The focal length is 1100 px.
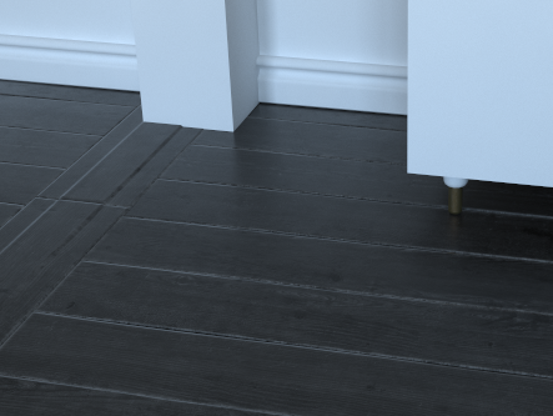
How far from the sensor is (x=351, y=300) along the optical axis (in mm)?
1915

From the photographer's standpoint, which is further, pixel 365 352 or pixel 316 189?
pixel 316 189

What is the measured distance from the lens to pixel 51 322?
191 cm

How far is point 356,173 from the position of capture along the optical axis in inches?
92.5

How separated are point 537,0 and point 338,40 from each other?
2.70 feet

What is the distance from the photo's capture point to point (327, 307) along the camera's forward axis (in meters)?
1.90

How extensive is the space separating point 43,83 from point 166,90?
0.47 metres

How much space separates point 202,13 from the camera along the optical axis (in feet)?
8.05

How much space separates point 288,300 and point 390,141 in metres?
0.68

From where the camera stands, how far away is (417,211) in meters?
2.18

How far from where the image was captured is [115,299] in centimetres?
196

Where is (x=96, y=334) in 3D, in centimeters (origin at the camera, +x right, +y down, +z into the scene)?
(-29, 20, 187)

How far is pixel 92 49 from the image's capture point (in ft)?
9.16

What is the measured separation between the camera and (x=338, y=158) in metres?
2.42

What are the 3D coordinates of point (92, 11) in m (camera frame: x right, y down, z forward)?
(-0.45, -0.49, 2.77)

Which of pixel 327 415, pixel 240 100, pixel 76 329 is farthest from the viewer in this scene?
pixel 240 100

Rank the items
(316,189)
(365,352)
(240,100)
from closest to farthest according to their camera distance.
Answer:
1. (365,352)
2. (316,189)
3. (240,100)

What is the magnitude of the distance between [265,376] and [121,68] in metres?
1.27

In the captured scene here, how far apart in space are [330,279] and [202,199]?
0.41 meters

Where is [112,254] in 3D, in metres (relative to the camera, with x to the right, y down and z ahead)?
(-0.30, 0.08, 2.10)

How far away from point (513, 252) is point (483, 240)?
7 centimetres

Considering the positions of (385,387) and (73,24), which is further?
(73,24)

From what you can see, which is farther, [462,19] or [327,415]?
[462,19]
